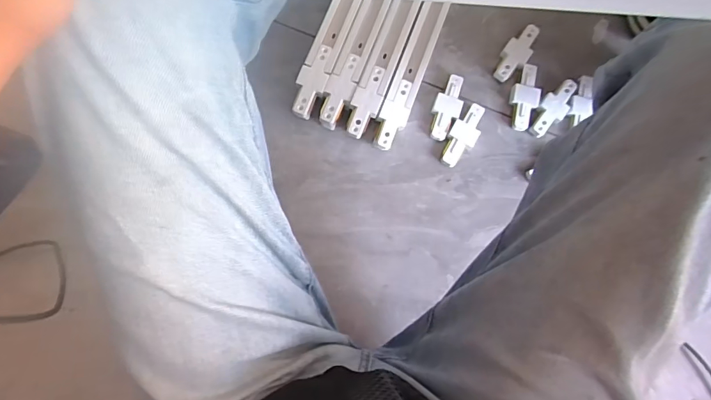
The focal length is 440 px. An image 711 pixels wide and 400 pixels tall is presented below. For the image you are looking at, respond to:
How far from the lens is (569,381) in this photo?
28.7cm

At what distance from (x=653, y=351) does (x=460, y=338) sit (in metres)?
0.13

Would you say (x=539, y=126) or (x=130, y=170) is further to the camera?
(x=539, y=126)

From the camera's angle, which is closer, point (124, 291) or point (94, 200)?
point (94, 200)

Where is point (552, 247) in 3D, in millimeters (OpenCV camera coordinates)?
(131, 32, 291)

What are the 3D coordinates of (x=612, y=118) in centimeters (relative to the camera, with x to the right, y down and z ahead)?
(16.9, -5.4, 28.7)

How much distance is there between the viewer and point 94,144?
8.85 inches

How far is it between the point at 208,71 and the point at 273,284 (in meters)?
0.16

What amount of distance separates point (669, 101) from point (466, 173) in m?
0.33

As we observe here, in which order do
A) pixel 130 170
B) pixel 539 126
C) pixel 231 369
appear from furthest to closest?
pixel 539 126, pixel 231 369, pixel 130 170

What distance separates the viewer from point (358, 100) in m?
0.52

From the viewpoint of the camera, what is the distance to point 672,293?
253 mm

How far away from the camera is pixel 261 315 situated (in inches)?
12.01

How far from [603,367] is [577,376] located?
0.02 m

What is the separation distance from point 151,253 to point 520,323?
0.25 metres

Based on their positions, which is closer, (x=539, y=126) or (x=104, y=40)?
(x=104, y=40)

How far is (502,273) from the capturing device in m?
0.32

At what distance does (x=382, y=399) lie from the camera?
0.29 metres

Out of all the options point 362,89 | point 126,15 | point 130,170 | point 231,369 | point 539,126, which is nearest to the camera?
point 126,15

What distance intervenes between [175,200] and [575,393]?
281 mm

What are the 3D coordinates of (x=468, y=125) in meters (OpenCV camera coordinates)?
(0.148, -0.097, 0.571)

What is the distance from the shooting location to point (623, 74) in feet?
1.07

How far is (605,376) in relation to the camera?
27.4 centimetres
